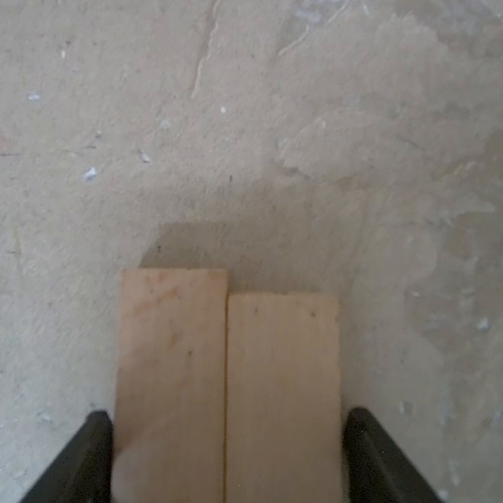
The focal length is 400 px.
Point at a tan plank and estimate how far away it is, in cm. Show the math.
Location: (173, 301)
Edges: (114, 416), (223, 418)
Span in the image = sqrt((223 - 114)**2 + (418 - 416)**2) = 109 px
Actual span ~ 2.4 cm
Depth = focal length * actual span / span in the image = 400 * 2.4 / 109 = 8.8 cm
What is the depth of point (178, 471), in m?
0.085
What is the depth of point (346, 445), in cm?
9.4
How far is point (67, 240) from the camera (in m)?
0.108
